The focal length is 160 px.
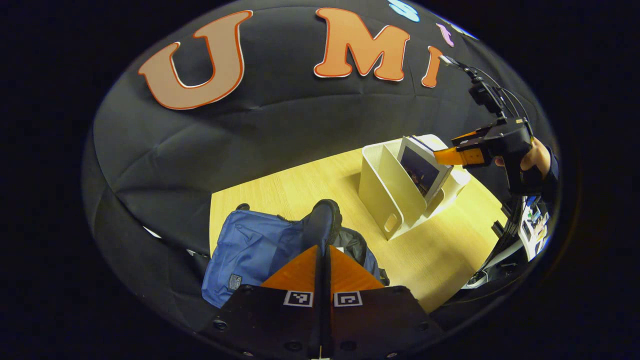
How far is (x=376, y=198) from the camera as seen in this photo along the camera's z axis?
443 mm

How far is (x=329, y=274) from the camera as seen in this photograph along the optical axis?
9.3 cm

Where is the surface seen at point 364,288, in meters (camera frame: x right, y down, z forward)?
(0.028, 0.073, 0.075)

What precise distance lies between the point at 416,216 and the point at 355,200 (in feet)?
0.752

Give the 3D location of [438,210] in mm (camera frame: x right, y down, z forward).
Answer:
(435, 113, 459)

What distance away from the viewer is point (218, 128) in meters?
0.384

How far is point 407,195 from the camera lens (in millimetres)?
417

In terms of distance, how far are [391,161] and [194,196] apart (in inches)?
30.48

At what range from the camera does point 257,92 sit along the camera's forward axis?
1.132 ft

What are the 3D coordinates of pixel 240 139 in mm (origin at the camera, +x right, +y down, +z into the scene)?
(-257, -161, 461)

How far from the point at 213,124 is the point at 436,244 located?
0.819m

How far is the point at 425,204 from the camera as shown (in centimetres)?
34.5

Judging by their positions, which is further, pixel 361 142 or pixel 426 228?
pixel 361 142

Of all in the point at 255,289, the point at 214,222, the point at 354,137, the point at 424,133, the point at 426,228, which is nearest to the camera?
the point at 255,289

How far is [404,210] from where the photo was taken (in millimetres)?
450

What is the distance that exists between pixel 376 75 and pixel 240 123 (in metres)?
0.493

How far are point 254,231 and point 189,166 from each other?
1.190 ft

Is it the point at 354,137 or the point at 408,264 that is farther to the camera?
the point at 354,137

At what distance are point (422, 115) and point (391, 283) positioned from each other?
0.924m

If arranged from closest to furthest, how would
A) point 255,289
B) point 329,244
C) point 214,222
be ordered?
point 255,289
point 329,244
point 214,222

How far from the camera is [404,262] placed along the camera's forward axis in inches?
14.42

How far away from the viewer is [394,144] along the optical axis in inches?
19.08
